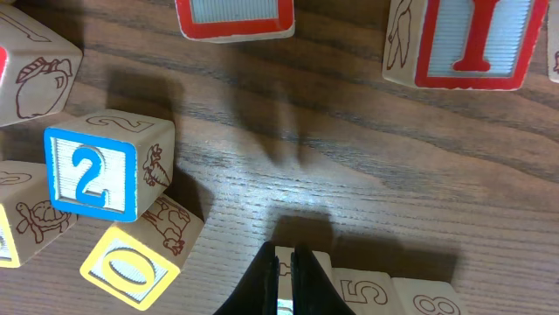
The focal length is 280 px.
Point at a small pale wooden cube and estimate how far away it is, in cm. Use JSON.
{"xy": [33, 223], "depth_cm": 10.9}
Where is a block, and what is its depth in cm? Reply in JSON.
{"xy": [109, 149], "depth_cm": 8.8}
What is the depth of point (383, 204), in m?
0.12
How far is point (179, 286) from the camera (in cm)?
14.5
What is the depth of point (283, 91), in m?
0.11
